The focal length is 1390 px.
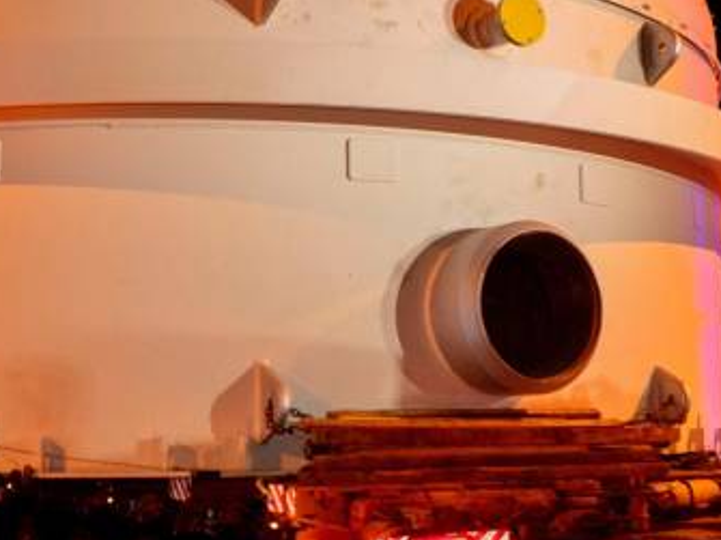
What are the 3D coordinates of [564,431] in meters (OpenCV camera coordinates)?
(1.35, 1.06, 9.20)

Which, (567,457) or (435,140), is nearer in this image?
(567,457)

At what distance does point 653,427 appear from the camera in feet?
31.7

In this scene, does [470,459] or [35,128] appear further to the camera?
[35,128]

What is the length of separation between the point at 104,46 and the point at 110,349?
84.7 inches

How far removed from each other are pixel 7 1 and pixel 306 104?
2407mm

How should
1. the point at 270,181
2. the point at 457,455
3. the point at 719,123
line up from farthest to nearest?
the point at 719,123
the point at 270,181
the point at 457,455

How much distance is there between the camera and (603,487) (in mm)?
8527

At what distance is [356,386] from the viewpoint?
33.0ft

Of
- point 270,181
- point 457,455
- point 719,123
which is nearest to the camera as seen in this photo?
point 457,455

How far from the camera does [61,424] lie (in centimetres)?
991

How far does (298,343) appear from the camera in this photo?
32.8ft

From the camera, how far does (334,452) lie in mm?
8651

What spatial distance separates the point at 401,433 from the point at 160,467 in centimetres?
194

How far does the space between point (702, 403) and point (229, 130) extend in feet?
17.2

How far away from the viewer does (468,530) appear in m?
7.70

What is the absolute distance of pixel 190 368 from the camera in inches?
389

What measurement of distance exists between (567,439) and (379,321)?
1.75 metres

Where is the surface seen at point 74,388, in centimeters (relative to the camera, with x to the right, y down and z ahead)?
(-204, 85, 993)

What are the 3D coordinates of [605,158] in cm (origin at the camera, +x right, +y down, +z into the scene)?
(202, -92, 1149)

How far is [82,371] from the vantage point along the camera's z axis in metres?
9.93

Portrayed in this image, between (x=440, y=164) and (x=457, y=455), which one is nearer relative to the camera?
(x=457, y=455)

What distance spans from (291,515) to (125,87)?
3410 mm
